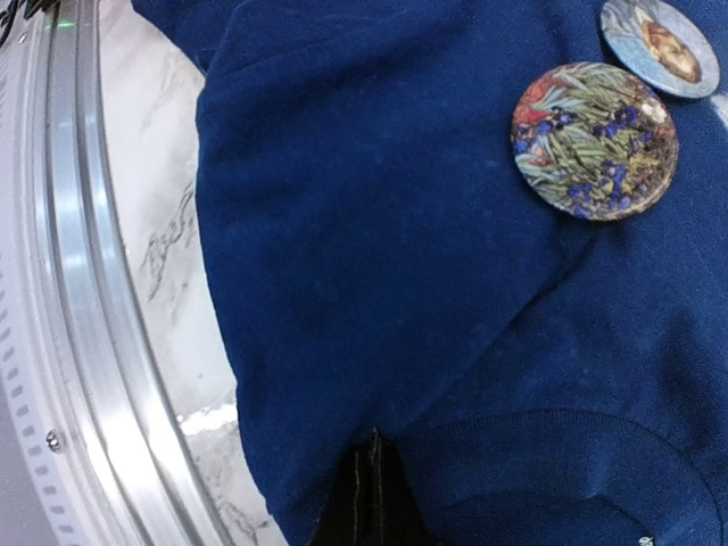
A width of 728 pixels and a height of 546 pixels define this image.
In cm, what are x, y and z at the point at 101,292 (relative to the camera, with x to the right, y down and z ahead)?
(-9.7, 0.9, 12.9)

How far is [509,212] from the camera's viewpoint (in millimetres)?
94

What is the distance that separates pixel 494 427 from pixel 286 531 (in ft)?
0.217

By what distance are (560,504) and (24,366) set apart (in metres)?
0.228

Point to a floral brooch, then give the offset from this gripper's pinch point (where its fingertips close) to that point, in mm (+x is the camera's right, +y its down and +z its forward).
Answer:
(594, 139), offset (60, -85, -10)

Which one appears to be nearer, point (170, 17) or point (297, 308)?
point (297, 308)

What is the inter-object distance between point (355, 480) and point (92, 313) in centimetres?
12.0

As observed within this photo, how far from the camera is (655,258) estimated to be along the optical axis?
81 millimetres

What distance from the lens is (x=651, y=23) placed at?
0.081 m

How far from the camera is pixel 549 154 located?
87 mm

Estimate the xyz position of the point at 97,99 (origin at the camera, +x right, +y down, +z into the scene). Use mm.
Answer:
(-119, -79, 143)

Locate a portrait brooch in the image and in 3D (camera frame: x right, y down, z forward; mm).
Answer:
[660,47], at (93, -68, 80)

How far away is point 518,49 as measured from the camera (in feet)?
0.316

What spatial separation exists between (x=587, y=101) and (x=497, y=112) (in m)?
0.025

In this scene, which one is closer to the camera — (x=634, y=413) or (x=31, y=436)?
(x=634, y=413)

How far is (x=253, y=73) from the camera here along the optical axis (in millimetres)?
111

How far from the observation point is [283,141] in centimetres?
11.0

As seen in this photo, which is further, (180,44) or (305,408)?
(180,44)

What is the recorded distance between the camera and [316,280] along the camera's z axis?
10.3 cm
